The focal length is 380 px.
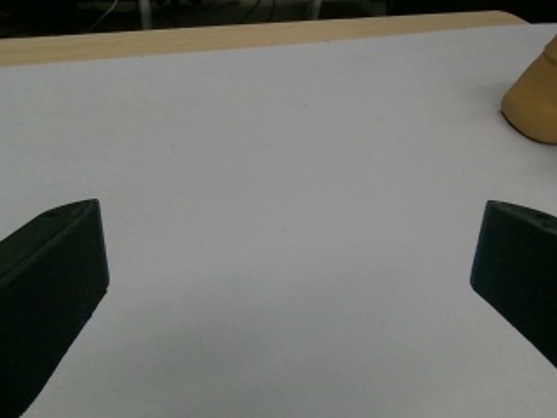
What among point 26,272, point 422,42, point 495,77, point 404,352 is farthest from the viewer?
point 422,42

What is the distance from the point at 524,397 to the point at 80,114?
1.081 ft

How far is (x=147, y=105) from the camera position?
0.297 m

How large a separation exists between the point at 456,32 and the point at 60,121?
0.477m

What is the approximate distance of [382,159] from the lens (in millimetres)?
294

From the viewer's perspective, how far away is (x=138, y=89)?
0.310 meters

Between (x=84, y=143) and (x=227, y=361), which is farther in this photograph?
(x=84, y=143)

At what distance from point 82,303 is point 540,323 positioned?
9.6cm

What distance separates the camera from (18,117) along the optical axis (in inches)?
10.48

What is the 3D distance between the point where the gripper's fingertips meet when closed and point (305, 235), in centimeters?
12.2

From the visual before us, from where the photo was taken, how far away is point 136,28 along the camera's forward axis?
1.525 meters

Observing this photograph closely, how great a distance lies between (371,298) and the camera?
0.693ft

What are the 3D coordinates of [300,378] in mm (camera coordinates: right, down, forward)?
(10, 80, 177)

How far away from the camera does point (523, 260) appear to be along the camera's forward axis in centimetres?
8.3

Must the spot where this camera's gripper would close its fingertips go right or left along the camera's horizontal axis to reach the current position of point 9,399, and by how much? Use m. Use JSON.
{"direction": "left", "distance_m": 0.049}

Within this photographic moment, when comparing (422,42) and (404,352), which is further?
(422,42)

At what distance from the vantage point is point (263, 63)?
368mm

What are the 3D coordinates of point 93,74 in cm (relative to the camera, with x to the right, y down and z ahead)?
(-16.0, -11.6, 31.6)

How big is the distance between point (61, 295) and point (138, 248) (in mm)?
144

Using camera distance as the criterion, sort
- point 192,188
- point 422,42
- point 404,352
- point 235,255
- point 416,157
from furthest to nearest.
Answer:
point 422,42
point 416,157
point 192,188
point 235,255
point 404,352

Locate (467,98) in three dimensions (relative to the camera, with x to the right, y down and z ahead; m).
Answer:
(0.185, -0.109, 0.376)

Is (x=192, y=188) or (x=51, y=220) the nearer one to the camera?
(x=51, y=220)

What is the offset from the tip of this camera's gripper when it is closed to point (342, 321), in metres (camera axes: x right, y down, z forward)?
(0.027, 0.053, 0.087)

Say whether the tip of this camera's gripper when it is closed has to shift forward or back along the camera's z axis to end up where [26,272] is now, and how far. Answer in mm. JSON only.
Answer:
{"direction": "back", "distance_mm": 52}

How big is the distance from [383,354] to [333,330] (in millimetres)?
27

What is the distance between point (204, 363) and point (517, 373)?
0.158 metres

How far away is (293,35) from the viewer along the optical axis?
1.500 ft
